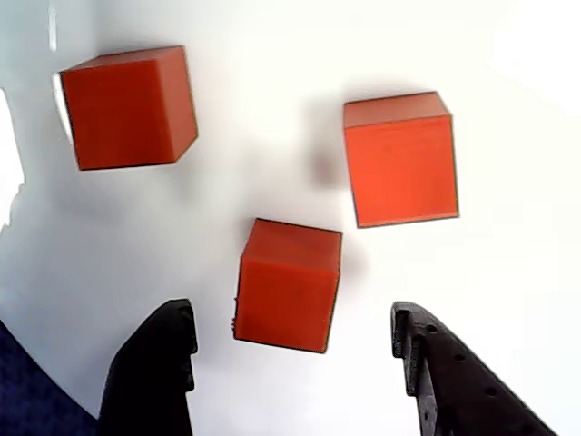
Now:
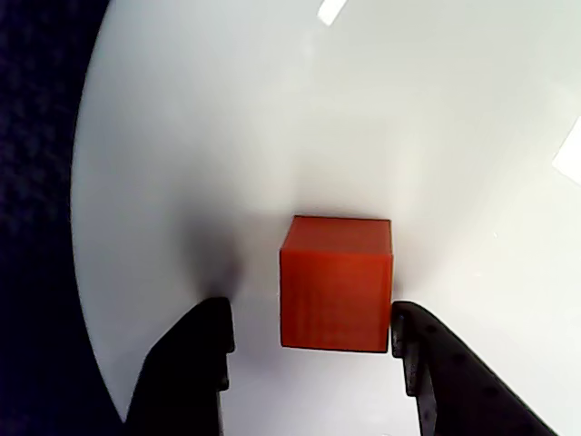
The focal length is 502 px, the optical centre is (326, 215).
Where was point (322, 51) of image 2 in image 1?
out of view
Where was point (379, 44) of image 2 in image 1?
out of view
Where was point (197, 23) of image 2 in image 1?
out of view
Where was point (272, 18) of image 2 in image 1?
out of view
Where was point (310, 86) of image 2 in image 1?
out of view
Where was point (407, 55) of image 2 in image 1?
out of view
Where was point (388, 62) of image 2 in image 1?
out of view
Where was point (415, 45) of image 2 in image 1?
out of view
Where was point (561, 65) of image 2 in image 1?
out of view
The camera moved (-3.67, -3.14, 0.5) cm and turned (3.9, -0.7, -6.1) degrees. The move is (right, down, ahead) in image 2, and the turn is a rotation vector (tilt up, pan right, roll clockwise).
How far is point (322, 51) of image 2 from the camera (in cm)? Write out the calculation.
In image 1: out of view, so can't triangulate
Estimated depth: about 9.9 cm
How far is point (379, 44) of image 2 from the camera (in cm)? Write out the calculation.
In image 1: out of view, so can't triangulate
Estimated depth: about 9.8 cm
